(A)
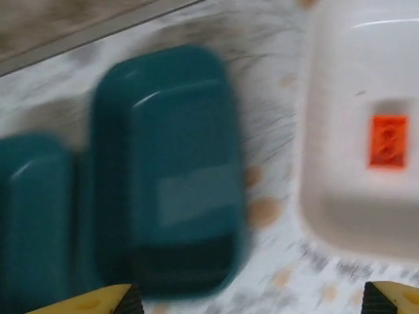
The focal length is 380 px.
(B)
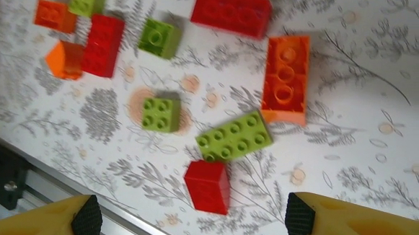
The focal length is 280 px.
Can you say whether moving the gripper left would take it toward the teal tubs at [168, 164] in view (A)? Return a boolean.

true

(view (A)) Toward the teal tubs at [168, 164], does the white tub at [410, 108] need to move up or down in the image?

down

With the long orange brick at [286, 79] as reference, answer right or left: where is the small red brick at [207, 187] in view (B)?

left

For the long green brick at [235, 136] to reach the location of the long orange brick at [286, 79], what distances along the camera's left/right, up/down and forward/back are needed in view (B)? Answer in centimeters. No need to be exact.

right by 3 cm, up by 5 cm and back by 3 cm

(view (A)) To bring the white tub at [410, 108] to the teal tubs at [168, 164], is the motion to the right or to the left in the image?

left

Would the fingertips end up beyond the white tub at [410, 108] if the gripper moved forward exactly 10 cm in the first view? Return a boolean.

false

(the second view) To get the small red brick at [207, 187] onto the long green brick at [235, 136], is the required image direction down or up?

up

